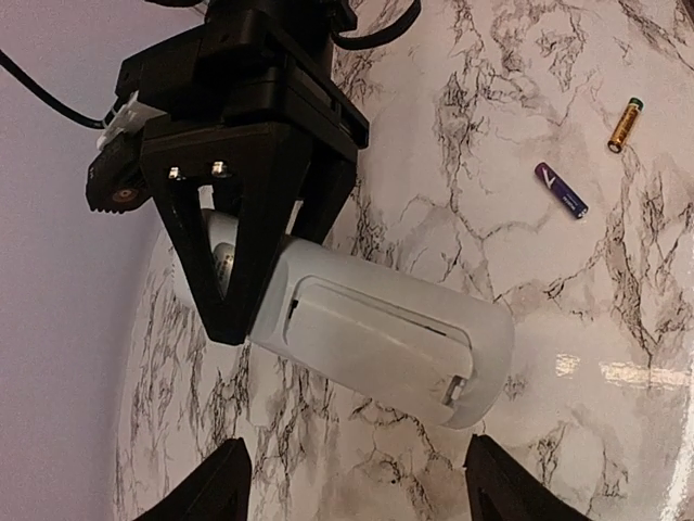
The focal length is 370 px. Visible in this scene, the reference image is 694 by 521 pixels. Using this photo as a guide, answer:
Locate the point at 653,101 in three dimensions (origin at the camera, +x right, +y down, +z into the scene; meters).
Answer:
(0.201, -0.112, 0.171)

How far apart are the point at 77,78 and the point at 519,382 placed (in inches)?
28.42

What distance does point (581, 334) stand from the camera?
0.571ft

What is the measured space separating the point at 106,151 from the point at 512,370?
9.77 inches

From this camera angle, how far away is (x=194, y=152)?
10.9cm

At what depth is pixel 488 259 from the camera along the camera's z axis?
0.22 m

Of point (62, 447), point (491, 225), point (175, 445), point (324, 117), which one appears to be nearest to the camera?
point (324, 117)

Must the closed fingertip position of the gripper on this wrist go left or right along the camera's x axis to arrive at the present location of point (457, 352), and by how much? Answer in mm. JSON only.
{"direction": "right", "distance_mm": 30}

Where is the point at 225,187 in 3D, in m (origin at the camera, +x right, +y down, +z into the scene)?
(-0.056, -0.035, 0.149)

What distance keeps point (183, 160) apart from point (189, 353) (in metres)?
0.34

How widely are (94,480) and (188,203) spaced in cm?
67.0

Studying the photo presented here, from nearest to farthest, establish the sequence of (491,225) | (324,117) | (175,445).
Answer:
(324,117) → (491,225) → (175,445)

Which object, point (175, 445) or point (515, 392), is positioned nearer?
point (515, 392)

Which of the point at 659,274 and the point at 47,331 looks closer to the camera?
the point at 659,274

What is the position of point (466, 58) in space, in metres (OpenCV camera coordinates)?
(0.099, -0.184, 0.275)

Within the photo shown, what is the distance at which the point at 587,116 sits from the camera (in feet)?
0.66

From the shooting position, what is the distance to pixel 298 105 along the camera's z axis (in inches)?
4.02

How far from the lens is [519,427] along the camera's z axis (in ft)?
0.59

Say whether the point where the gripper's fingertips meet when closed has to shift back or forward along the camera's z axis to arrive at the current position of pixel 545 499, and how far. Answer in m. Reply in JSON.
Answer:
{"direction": "back", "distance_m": 0.036}

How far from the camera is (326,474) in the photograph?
0.24 metres

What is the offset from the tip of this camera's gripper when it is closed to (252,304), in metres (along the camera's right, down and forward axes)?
(-0.036, -0.040, 0.030)

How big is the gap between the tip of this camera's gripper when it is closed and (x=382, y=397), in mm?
27

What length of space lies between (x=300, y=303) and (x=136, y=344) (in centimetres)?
51.2

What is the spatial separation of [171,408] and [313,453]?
0.24 metres

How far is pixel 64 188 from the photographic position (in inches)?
17.71

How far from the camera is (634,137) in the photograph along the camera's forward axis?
6.97 inches

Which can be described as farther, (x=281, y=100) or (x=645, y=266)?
(x=645, y=266)
